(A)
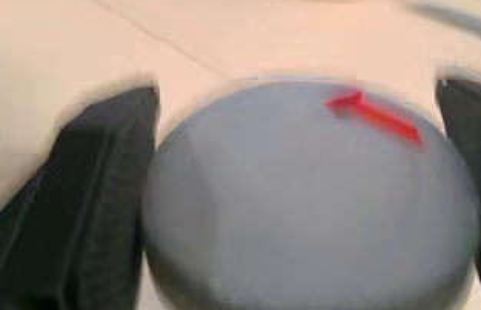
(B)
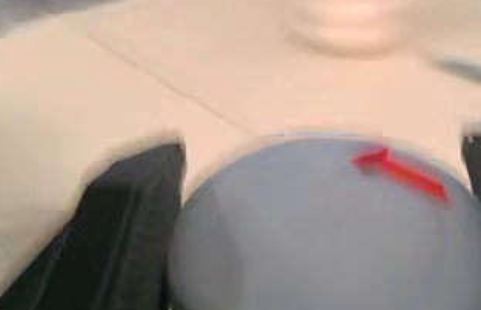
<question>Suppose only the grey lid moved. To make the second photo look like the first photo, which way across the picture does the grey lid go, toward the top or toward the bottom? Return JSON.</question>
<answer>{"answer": "toward the top"}</answer>
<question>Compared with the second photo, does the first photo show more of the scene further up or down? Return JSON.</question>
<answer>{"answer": "down"}</answer>
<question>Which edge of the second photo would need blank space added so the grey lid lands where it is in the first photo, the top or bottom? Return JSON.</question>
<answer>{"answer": "bottom"}</answer>
